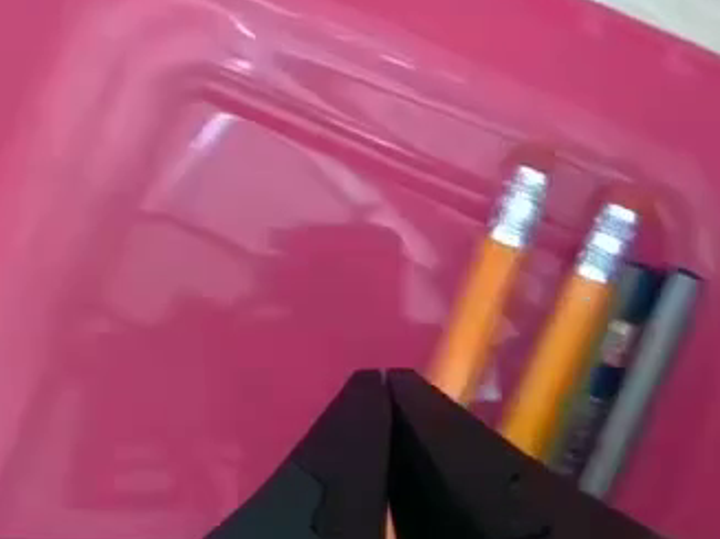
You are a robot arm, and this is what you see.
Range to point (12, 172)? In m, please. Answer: 0.146 metres
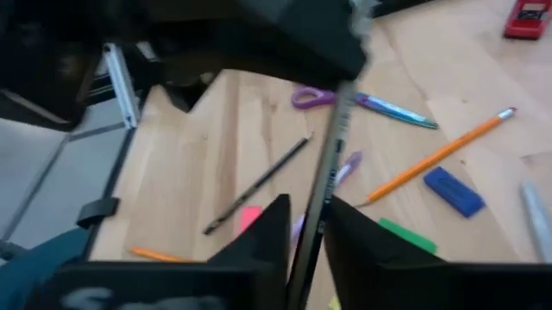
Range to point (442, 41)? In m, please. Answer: 0.373 metres
